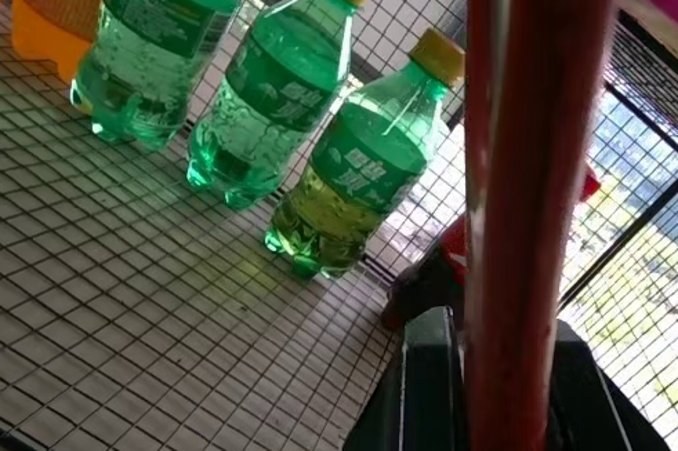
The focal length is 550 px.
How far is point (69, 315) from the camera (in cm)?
20.7
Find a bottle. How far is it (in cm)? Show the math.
Pixel: (379, 144)
Edge pixels: (294, 265), (449, 41)
Size in pixels = sqrt((449 - 294)**2 + (265 - 41)**2) = 272 px
Actual size ~ 16.0 cm
Distance = focal length * actual size / size in pixels = 550 * 16.0 / 272 = 32.4 cm
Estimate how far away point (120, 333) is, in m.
0.22
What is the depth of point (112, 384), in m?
0.20
